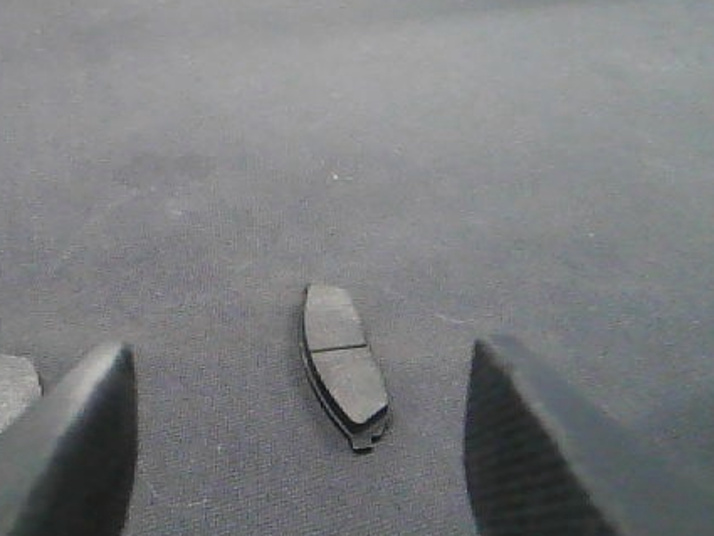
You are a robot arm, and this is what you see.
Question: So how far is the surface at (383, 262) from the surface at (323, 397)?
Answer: 12.2 centimeters

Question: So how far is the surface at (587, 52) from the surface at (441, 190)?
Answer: 30.5 centimeters

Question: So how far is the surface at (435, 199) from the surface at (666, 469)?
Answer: 50.1 centimeters

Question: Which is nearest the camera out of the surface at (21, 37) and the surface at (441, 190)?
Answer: The surface at (441, 190)

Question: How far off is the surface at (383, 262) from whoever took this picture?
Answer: 52.9 centimeters

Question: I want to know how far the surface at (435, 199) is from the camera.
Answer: 58.8 centimeters

